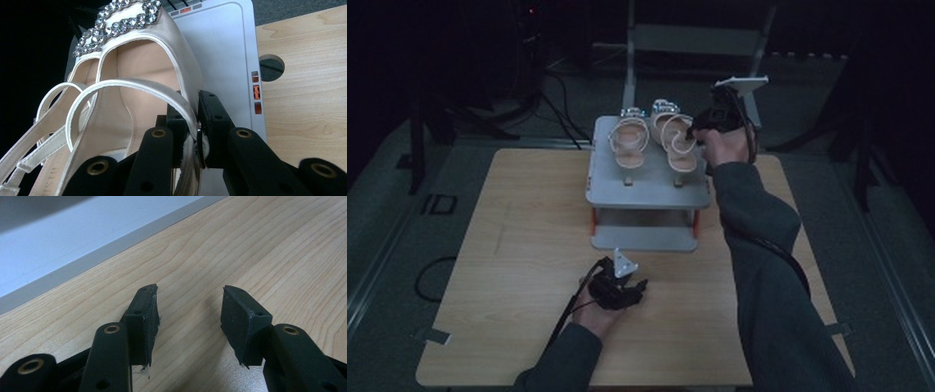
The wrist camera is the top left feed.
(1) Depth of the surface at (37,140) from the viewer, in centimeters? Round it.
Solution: 16 cm
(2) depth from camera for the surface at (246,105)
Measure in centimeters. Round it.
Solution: 15 cm
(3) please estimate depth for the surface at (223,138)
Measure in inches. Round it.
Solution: 3 in
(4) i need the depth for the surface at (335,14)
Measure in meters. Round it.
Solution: 0.28 m
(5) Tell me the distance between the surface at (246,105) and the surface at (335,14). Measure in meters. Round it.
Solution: 0.27 m
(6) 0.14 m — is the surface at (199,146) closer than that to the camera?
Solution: yes
